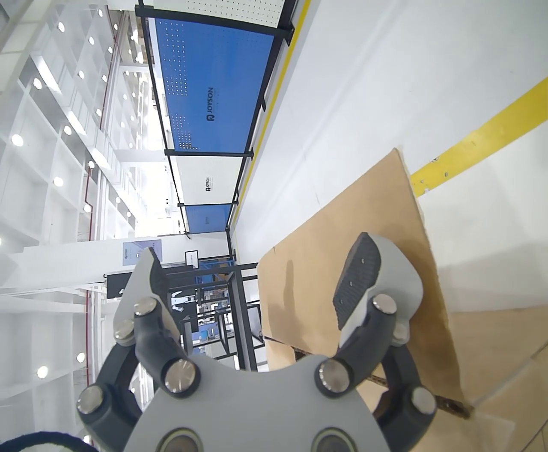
Camera distance of the spot at column 135, row 334 in cm?
Answer: Roughly 7.1 cm
Depth reading at the spot at column 94, row 180 in cm?
Answer: Roughly 426.1 cm
Please tell me the depth of the spot at column 391, row 312 as seen from the camera. Report lengths in cm.
Answer: Roughly 6.8 cm
How far away from the viewer does the spot at column 353, row 24 sit in cm?
Answer: Roughly 106.4 cm
